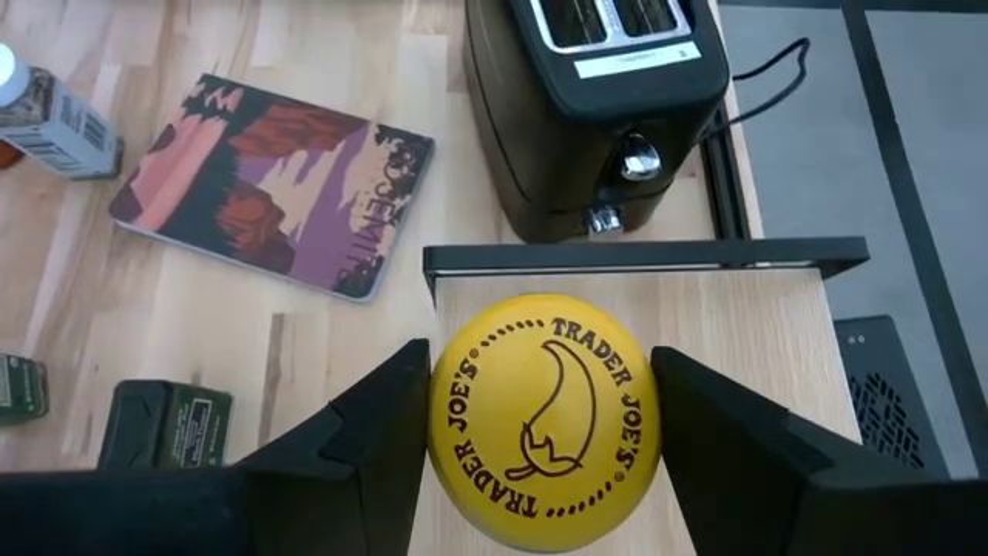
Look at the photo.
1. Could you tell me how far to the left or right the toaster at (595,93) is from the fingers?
Right by 42 mm
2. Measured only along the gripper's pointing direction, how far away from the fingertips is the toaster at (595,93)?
193 mm
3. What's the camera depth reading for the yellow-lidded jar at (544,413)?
96 mm
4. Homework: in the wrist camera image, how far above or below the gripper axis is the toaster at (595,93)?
Up by 57 mm
